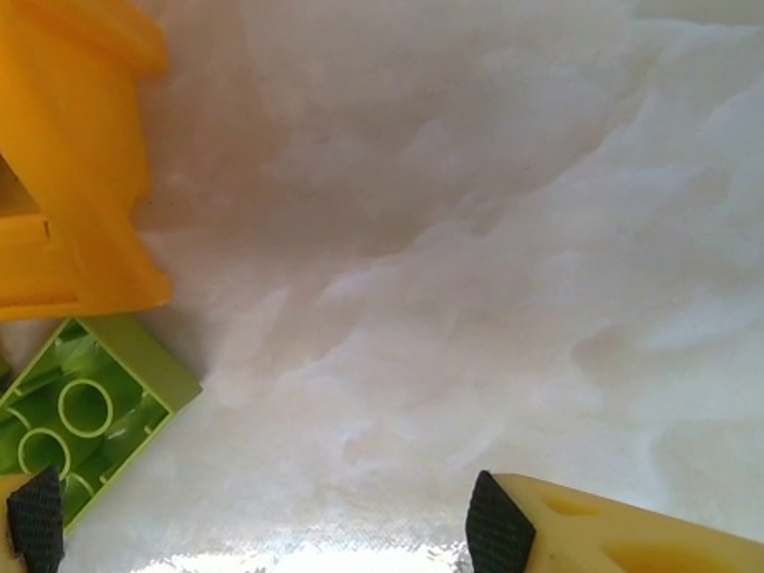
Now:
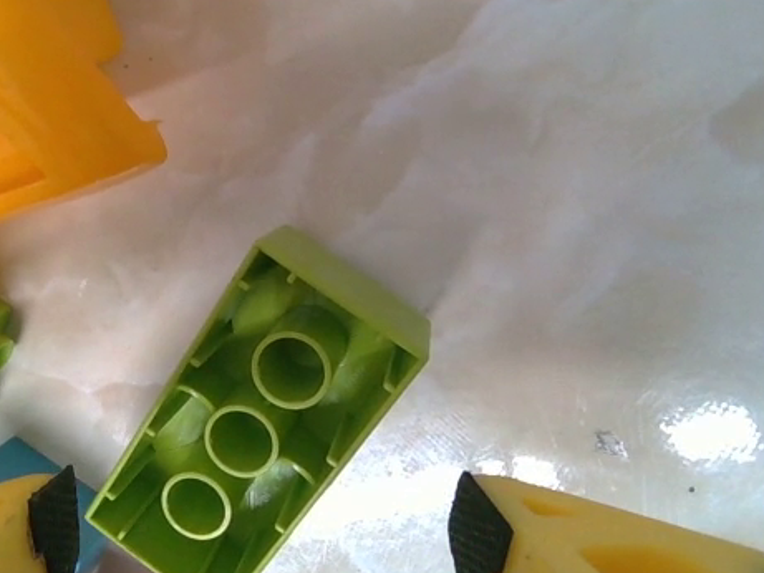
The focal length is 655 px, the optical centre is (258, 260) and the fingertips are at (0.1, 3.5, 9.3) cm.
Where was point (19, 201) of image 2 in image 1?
[53, 312]
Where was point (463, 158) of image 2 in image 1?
[394, 334]
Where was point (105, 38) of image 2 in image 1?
[139, 185]
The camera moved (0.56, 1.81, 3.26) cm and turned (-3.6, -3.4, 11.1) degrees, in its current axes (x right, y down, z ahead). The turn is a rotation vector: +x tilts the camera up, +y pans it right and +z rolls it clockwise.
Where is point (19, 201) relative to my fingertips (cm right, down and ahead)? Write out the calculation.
In image 1: (53, 312)
Lens distortion: small
With the camera's turn undone = (53, 312) rotated by (3.6, 3.4, -11.1) degrees = (105, 304)
Disparity in y = 304 - 201 = 103 px
Pixels from centre = 304 - 260 = 44 px
Depth = (focal length * move down - pixels from centre * move ahead) / disparity = (655 * 1.81 - 44 * 3.26) / 103 = (1185.55 - 143.44) / 103 = 1042.11 / 103 = 10.1 cm
Right of the camera = (x - centre x) * depth / focal length = (19 - 258) * 10.1 / 655 = -3.7 cm
Down from the camera = (y - centre y) * depth / focal length = (201 - 260) * 10.1 / 655 = -0.9 cm
Offset = (right, down, depth) - fingertips = (-3.7, -0.9, 10.1) - (0.1, 3.5, 9.3) = (-3.8, -4.4, 0.8) cm
Between the fingers? no
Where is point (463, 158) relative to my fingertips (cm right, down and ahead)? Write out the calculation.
In image 1: (394, 334)
Lens distortion: small
With the camera's turn undone = (394, 334) rotated by (3.6, 3.4, -11.1) degrees = (442, 262)
Disparity in y = 262 - 158 = 104 px
Pixels from centre = 262 - 260 = 2 px
Depth = (focal length * move down - pixels from centre * move ahead) / disparity = (655 * 1.81 - 2 * 3.26) / 104 = (1185.55 - 6.52) / 104 = 1179.03 / 104 = 11.3 cm
Right of the camera = (x - centre x) * depth / focal length = (463 - 258) * 11.3 / 655 = 3.5 cm
Down from the camera = (y - centre y) * depth / focal length = (158 - 260) * 11.3 / 655 = -1.8 cm
Offset = (right, down, depth) - fingertips = (3.5, -1.8, 11.3) - (0.1, 3.5, 9.3) = (3.4, -5.3, 2.0) cm
Between the fingers? no
